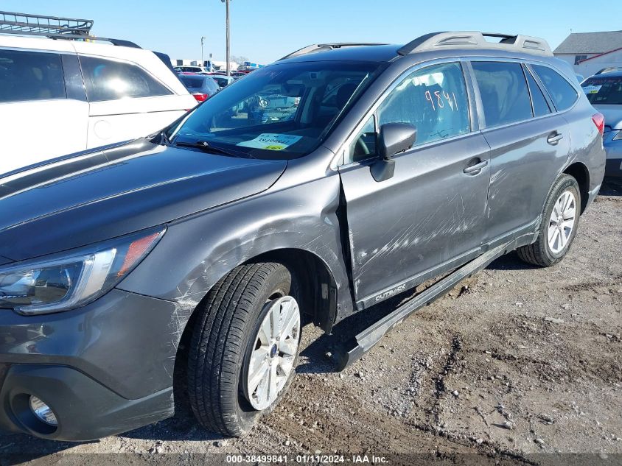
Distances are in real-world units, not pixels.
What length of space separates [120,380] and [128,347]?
13 centimetres

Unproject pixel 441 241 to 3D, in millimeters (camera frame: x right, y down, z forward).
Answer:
(806, 54, 3385)

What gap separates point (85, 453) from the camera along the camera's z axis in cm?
248

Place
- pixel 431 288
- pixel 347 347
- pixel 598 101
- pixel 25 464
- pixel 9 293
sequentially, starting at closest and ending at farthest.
pixel 9 293 < pixel 25 464 < pixel 347 347 < pixel 431 288 < pixel 598 101

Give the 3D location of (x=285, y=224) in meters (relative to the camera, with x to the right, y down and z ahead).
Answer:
(-0.12, -0.04, 2.52)

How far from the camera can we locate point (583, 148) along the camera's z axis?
184 inches

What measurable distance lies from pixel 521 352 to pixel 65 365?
8.72 feet

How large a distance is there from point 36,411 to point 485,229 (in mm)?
2861

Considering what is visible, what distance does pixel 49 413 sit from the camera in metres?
2.10

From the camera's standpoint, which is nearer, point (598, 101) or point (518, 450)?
point (518, 450)

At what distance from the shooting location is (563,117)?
4.49 meters

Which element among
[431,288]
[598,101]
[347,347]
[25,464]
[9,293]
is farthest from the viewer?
[598,101]

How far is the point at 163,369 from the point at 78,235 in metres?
0.62

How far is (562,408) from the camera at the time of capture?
286 cm

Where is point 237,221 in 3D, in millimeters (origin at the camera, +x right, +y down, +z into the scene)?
(-315, -51, 2357)

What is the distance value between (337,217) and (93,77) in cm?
395

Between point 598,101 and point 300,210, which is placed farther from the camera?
point 598,101

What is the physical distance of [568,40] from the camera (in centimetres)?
6671

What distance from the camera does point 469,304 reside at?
13.7ft

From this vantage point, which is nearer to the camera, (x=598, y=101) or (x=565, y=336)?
(x=565, y=336)

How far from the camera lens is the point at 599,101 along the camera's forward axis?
9.42 meters

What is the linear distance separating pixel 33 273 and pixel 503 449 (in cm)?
216

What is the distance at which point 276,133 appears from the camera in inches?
124
